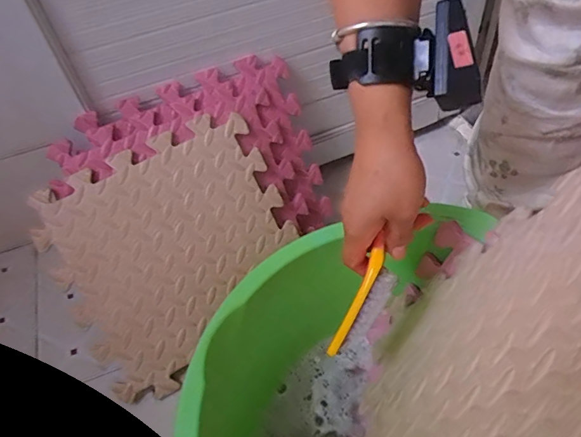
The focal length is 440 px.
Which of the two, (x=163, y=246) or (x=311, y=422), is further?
(x=163, y=246)

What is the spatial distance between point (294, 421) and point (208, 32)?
1.597 ft

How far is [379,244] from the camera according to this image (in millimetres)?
356

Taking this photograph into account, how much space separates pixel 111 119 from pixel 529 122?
0.488 metres

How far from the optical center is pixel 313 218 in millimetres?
672

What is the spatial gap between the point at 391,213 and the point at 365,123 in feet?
0.227

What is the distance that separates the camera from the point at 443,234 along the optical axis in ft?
1.371

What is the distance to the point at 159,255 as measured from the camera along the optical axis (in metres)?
0.563

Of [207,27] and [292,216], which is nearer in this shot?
[207,27]

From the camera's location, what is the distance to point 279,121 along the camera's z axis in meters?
0.623

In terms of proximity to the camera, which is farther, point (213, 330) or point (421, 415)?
point (213, 330)

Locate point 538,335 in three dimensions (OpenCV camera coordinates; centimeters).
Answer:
(14.8, 6.9, 26.0)

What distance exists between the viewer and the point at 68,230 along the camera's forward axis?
545 millimetres

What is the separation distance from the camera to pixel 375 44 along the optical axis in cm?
29.2

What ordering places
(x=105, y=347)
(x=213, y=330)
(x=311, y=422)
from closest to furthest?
(x=213, y=330)
(x=311, y=422)
(x=105, y=347)

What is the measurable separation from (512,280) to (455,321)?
0.214ft

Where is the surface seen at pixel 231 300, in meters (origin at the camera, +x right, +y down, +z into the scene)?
(-0.054, 0.074, 0.399)

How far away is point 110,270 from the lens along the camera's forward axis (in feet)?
1.812

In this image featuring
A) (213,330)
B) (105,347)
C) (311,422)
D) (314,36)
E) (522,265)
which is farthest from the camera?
(314,36)

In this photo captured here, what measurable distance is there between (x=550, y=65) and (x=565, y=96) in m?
0.042

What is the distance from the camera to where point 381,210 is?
0.323 m

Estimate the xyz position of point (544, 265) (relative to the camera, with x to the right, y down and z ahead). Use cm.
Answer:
(16.8, 3.1, 29.0)

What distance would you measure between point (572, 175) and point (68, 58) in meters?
0.529
